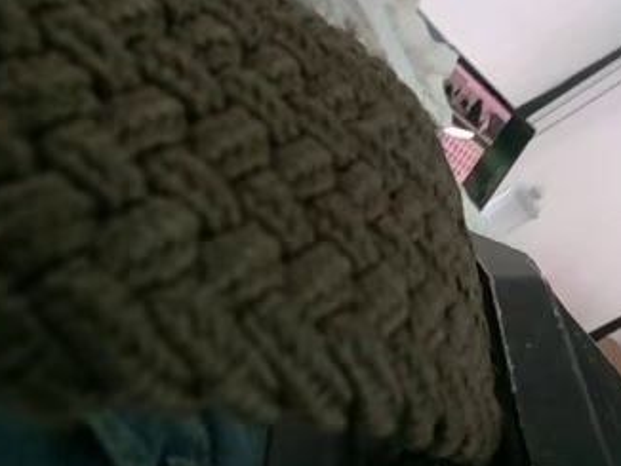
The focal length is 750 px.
1. between the spot at pixel (421, 38) and the spot at pixel (465, 288) which is further from camera
spot at pixel (421, 38)
2. At what distance from the camera does the spot at pixel (336, 96) appear (centimeters)? Digits only.
6.3
3. what's the real distance the spot at pixel (538, 419) to the spot at pixel (336, 120)
I need it in centimeters. Digits only.
3.0
4. Taking depth into account, what's the distance between the spot at pixel (338, 61) and the spot at pixel (568, 358) (centimeters)? Digits only.
3.4
5. Is distance camera to the spot at pixel (336, 120) smaller than 20 cm?
yes
6. distance from camera to the spot at pixel (338, 61) (centimeters)? Digits only.
6.5
